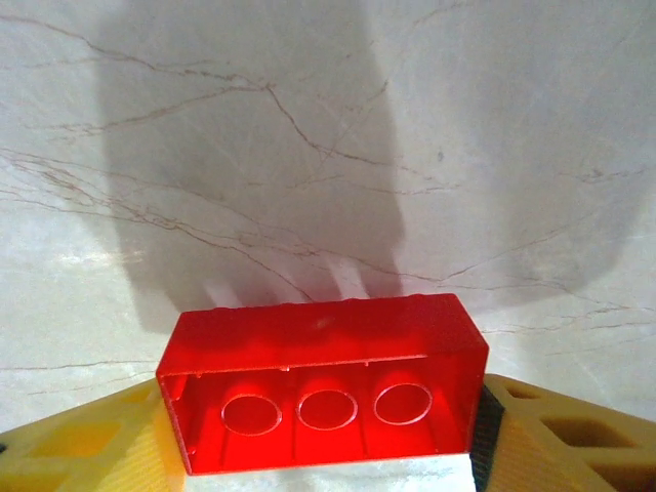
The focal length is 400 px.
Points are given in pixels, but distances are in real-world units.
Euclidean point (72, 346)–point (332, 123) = 88 mm.
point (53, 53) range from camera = 76 mm.
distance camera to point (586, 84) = 86 mm.
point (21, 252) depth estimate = 93 mm.
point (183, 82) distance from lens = 80 mm.
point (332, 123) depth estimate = 85 mm.
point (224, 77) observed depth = 80 mm.
